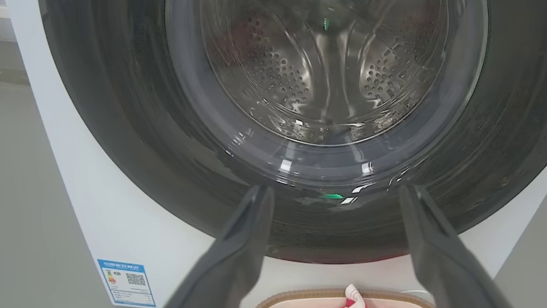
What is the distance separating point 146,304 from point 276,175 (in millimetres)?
346

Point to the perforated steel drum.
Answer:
(322,73)

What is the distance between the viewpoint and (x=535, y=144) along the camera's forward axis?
0.281m

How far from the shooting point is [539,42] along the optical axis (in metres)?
0.238

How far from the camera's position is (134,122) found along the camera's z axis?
1.139ft

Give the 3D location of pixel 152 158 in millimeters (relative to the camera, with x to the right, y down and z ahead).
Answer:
(-121, 4, 364)

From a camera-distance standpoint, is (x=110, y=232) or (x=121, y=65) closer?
(x=121, y=65)

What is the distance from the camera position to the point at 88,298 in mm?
635

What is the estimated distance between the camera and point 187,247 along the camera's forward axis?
1.589 feet

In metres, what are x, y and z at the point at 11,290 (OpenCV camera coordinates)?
(-0.454, 0.237, 0.653)

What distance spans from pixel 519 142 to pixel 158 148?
14.26 inches

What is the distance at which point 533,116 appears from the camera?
269 mm

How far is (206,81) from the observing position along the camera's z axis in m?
0.378

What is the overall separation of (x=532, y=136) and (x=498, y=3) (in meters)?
0.133

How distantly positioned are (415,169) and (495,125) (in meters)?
0.098

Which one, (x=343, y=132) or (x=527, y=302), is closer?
(x=343, y=132)

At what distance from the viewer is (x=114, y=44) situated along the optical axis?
0.314m

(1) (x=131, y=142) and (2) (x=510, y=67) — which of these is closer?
(2) (x=510, y=67)
